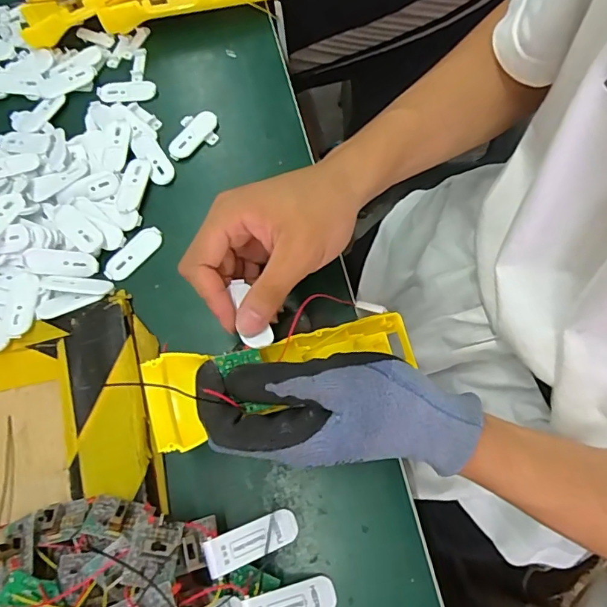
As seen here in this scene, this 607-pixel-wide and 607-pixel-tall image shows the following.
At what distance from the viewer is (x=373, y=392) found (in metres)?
0.25

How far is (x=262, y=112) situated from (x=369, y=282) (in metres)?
0.18

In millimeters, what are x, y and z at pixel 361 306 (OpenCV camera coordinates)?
(41, 2, 340)

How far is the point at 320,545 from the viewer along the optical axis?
0.973 feet

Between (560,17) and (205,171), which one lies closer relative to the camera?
(560,17)

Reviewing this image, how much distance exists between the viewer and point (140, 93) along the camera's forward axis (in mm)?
411

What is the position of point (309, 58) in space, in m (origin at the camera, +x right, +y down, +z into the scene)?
(0.007, -0.310, 0.612)

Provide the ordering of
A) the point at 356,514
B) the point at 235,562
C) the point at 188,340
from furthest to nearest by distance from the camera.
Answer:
1. the point at 188,340
2. the point at 356,514
3. the point at 235,562

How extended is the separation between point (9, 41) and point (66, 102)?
9.0cm

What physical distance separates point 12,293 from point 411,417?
281 mm

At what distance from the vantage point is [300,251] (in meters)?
0.28

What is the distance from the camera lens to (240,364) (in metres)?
0.27

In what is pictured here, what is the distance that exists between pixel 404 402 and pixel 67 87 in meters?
0.38

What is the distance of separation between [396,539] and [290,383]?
12.8 cm

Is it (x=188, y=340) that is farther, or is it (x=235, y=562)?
(x=188, y=340)

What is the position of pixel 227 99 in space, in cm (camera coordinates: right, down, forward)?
(-6.4, -17.2, 40.8)

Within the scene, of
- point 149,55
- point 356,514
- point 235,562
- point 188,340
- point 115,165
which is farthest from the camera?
point 149,55

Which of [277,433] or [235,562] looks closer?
[277,433]

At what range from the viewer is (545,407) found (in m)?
0.36

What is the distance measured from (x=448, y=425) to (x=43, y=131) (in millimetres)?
378

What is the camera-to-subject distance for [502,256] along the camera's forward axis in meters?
0.33

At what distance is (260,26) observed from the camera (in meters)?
0.43

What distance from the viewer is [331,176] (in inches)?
12.06
